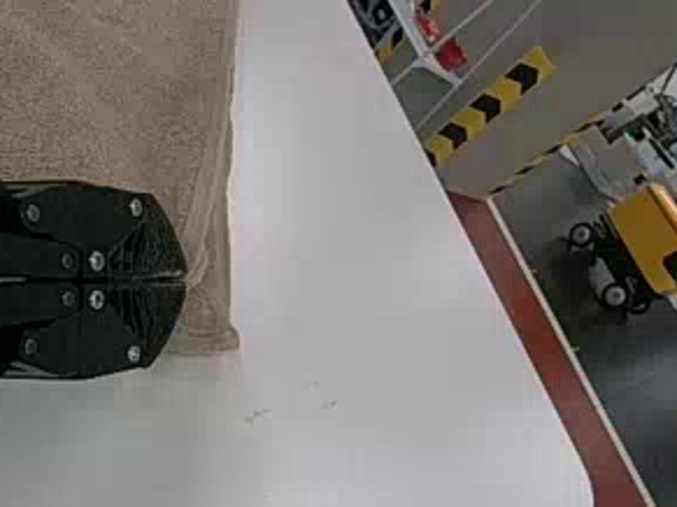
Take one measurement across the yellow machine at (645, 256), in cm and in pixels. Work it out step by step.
True span ≈ 71.2 cm
Edges: (619, 206), (665, 294)
Apparent span = √((665 - 619)² + (294 - 206)²) = 99 px
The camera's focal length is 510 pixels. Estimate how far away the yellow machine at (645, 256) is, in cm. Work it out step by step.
Depth = focal length × true span / apparent span = 510 × 71.2 / 99 = 366.8 cm
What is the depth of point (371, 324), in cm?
34.3
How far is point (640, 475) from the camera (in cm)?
260.6
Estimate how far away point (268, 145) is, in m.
0.369
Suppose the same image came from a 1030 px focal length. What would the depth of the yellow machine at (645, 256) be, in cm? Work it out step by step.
Depth = focal length × true span / apparent span = 1030 × 71.2 / 99 = 740.8 cm
